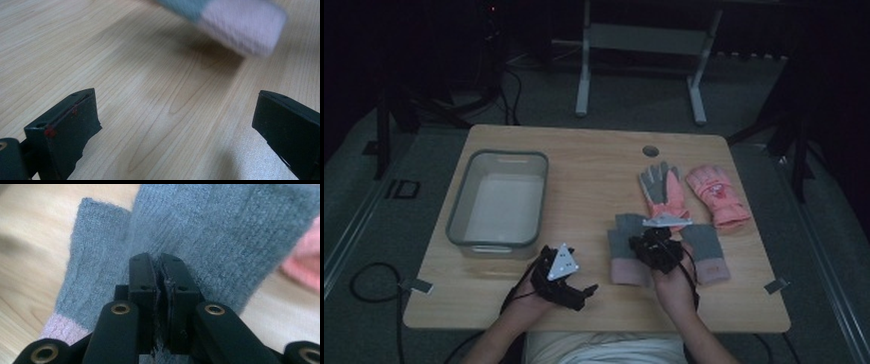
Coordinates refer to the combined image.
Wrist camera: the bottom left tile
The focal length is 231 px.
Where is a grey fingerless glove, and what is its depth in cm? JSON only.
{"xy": [204, 211], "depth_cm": 12.5}
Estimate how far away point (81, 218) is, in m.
0.163
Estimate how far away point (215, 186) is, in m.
0.122
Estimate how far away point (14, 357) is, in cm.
16.7
